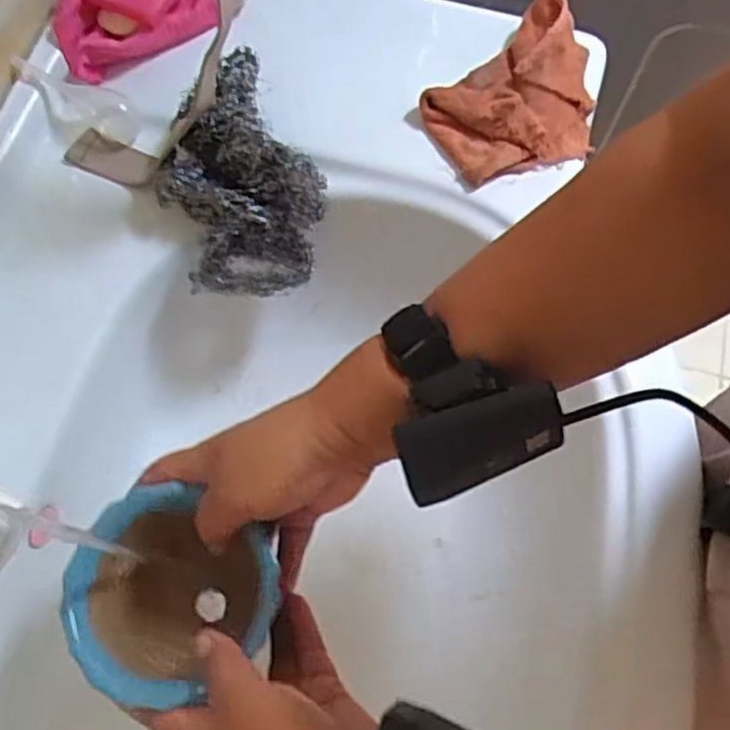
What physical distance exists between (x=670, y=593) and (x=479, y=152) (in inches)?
11.94

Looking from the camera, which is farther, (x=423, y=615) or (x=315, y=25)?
(x=315, y=25)

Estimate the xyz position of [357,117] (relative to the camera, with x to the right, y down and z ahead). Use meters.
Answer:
(-0.008, -0.233, 0.672)

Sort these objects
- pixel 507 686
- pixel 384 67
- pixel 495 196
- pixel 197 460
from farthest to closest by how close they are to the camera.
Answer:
pixel 384 67 > pixel 495 196 > pixel 507 686 > pixel 197 460

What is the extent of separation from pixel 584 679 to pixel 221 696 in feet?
0.74

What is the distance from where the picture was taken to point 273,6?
1.800 feet

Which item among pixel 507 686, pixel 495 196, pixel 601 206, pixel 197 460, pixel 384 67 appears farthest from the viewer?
pixel 384 67

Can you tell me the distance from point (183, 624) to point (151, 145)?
0.33m

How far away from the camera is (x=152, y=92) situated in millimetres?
506

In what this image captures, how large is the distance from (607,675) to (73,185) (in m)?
0.47

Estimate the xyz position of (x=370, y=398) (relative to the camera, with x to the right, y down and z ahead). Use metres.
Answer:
(0.003, 0.016, 0.329)

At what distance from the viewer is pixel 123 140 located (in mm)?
502

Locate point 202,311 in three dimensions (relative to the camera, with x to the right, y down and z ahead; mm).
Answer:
(-126, -42, 547)

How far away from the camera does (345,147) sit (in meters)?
0.70

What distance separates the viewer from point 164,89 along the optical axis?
1.662 feet

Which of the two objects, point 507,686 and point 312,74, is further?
point 312,74

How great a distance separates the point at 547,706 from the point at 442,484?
21.9 cm

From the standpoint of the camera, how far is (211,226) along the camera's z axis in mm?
462

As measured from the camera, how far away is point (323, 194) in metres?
0.48

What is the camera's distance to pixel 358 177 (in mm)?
490

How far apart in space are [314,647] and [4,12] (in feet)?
1.50

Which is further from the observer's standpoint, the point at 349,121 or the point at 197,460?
the point at 349,121

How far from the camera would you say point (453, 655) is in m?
0.46
